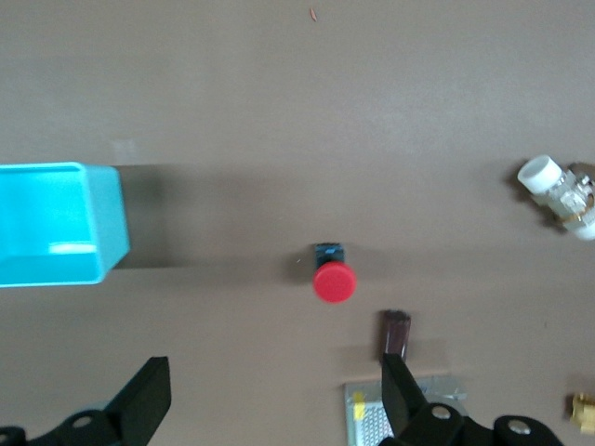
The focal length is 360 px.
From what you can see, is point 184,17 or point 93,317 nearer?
point 184,17

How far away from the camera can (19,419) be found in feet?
1.422

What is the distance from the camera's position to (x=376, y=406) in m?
0.396

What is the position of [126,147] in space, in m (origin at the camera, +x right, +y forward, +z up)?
(-0.177, 0.365, 0.081)

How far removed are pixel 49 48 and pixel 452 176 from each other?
0.419 metres

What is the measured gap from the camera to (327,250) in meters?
0.369

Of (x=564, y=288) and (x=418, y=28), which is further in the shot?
(x=564, y=288)

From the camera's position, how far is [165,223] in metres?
0.383

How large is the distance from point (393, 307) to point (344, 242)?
0.315ft

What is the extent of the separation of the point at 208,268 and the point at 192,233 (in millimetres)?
42

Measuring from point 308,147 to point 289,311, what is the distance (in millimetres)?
183

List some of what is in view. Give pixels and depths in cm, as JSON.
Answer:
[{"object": "cyan bin", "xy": [59, 224], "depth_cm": 38.2}, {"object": "red button", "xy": [334, 282], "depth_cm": 32.2}]

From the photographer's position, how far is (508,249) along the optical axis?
39.7 centimetres

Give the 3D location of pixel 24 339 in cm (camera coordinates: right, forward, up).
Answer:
(-31.7, 41.1, -13.0)

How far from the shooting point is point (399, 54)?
35.0 centimetres

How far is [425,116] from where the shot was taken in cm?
36.4

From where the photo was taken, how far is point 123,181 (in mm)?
373

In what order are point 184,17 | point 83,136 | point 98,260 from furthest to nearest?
point 83,136, point 184,17, point 98,260
